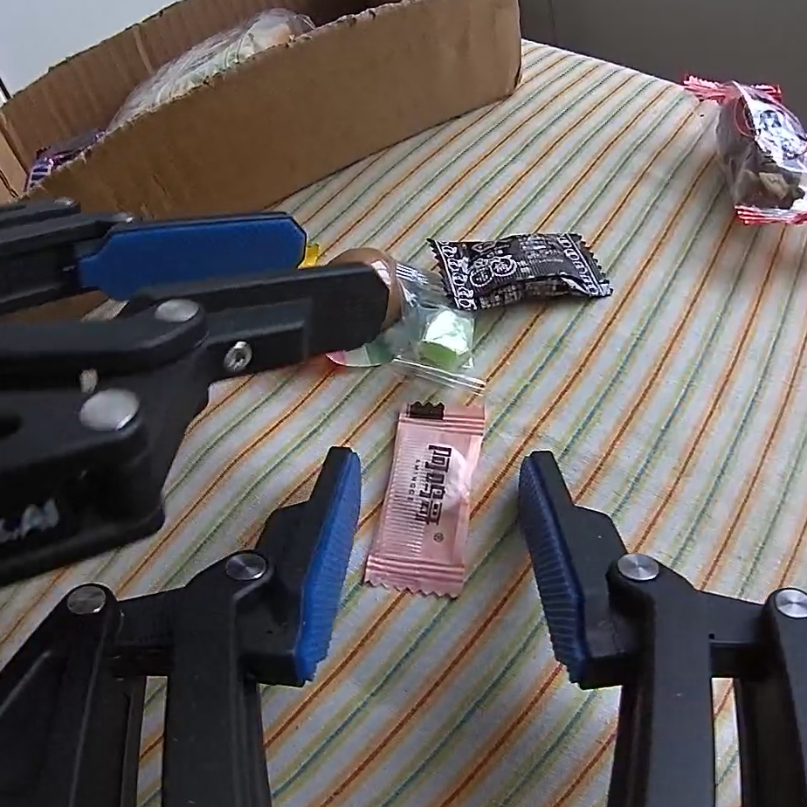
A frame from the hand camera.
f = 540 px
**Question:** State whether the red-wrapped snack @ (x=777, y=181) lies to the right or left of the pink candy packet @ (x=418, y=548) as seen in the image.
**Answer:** right

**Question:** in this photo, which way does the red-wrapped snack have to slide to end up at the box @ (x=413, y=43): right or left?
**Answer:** left

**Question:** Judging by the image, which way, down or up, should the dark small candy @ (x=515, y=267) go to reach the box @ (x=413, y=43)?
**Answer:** up

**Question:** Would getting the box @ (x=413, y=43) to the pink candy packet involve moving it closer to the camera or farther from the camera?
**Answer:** closer

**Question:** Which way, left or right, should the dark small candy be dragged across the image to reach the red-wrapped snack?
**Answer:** right

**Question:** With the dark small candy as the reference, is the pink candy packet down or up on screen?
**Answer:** down

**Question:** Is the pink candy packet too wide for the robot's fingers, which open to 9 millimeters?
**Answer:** yep

